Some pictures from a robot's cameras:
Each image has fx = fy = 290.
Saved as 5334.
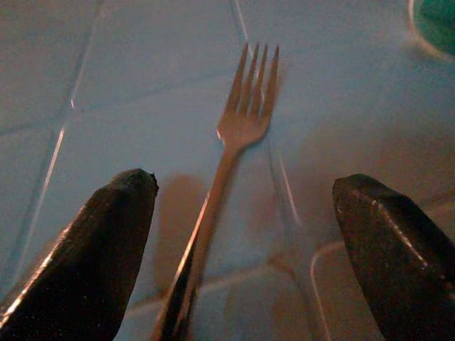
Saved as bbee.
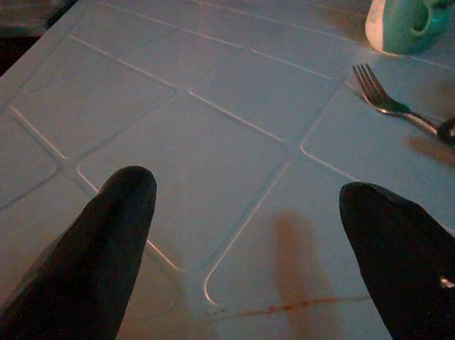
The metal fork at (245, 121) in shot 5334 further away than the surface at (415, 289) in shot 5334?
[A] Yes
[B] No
[A] Yes
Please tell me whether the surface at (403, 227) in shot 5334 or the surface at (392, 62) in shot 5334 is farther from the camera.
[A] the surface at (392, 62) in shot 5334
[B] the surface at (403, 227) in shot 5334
[A] the surface at (392, 62) in shot 5334
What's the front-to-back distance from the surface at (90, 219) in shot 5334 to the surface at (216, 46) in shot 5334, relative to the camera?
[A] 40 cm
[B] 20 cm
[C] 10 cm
[C] 10 cm
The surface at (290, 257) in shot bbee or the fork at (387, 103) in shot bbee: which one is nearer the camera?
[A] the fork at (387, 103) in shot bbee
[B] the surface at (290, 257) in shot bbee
[B] the surface at (290, 257) in shot bbee
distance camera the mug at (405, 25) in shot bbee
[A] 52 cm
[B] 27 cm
[B] 27 cm
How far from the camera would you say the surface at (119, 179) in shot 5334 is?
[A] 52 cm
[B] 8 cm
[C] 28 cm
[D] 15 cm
[B] 8 cm
